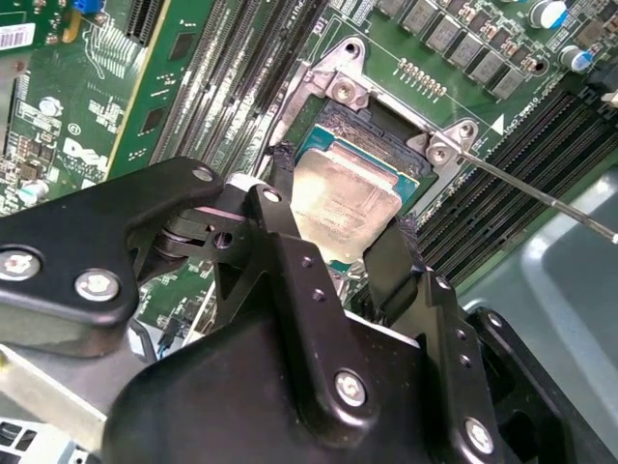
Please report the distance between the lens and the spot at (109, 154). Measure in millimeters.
168 mm.
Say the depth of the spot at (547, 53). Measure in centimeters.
13.6 cm.
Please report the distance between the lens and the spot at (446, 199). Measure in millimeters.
172 mm.
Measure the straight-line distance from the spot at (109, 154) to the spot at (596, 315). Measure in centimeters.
20.7 cm.
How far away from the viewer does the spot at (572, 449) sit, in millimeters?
78 mm.
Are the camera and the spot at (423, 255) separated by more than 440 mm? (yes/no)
No.
